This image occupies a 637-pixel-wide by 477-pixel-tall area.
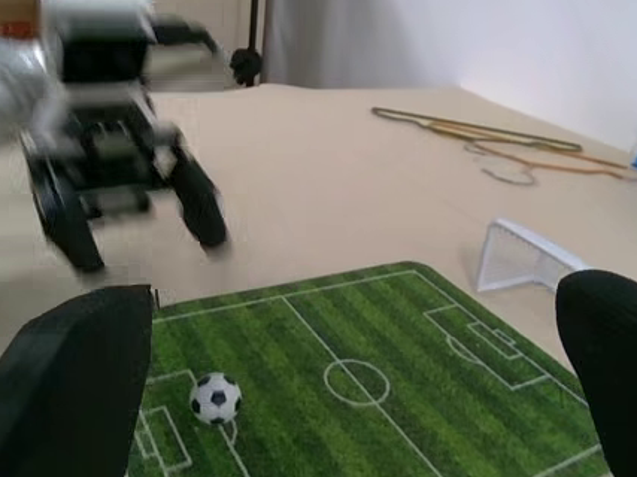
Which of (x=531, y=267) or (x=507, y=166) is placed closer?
(x=531, y=267)

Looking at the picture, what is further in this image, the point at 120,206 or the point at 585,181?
the point at 585,181

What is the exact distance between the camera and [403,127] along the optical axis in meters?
0.792

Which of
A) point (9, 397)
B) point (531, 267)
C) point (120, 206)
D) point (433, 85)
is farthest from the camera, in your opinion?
point (433, 85)

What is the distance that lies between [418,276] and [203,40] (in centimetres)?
20.8

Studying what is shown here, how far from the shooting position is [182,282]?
0.374 meters

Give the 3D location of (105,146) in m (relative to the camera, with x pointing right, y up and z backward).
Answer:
(-0.113, 0.049, -0.317)

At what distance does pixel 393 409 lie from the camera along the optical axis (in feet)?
0.938

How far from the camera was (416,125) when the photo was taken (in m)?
0.809

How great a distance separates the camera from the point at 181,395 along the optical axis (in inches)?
10.97

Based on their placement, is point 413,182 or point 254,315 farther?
point 413,182

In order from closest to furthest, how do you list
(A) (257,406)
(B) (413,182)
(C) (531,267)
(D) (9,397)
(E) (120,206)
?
(D) (9,397), (A) (257,406), (E) (120,206), (C) (531,267), (B) (413,182)

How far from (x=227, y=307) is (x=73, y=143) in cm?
12.4

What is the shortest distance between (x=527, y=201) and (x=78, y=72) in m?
0.443

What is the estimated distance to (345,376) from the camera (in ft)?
1.002

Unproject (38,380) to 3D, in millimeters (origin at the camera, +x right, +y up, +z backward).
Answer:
(-32, -16, -67)

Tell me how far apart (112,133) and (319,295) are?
156mm

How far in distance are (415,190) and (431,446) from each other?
0.347 m

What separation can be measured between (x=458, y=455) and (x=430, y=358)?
0.238ft

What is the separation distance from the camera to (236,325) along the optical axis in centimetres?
33.6

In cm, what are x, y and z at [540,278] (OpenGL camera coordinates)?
(16.4, -2.9, -42.7)

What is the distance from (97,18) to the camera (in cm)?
27.6

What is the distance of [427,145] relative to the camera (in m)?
0.729
